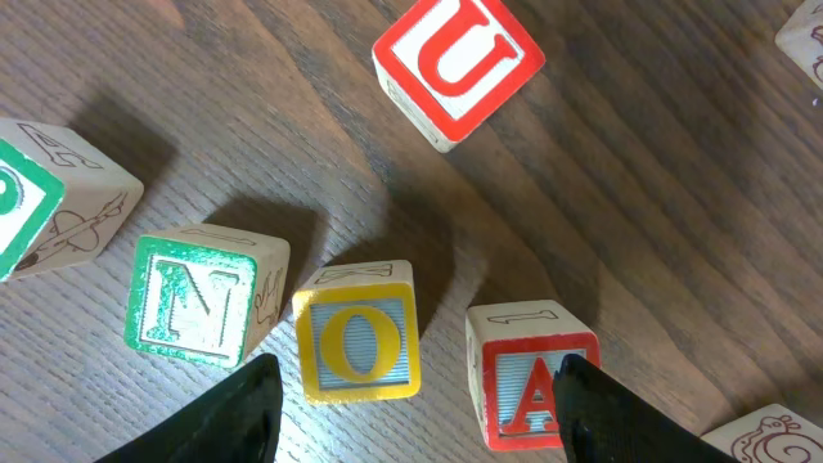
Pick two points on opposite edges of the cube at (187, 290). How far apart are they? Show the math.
True size ≈ 3.8 cm
Endpoints: (132, 282), (281, 306)
Size in pixels = √((281 − 132)² + (306 − 282)²) = 151 px
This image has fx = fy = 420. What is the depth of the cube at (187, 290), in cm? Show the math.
Depth = focal length × true size / size in pixels = 420 × 3.8 / 151 = 10.6 cm
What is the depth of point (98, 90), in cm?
12.3
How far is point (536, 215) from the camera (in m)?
0.130
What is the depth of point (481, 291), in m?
0.132
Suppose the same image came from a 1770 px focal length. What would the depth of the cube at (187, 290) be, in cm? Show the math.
Depth = focal length × true size / size in pixels = 1770 × 3.8 / 151 = 44.5 cm
